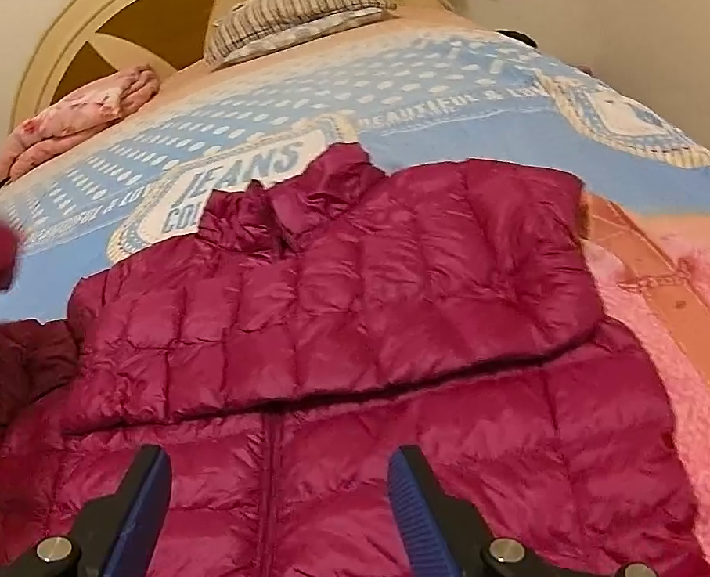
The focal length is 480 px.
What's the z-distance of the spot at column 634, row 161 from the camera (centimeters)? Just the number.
39.2

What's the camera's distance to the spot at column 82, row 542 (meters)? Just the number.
0.067

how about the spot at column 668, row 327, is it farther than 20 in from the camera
Nope

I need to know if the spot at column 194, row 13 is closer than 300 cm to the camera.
Yep

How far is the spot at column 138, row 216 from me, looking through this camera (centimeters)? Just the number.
56.1

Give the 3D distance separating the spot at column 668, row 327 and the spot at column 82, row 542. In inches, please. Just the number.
11.2

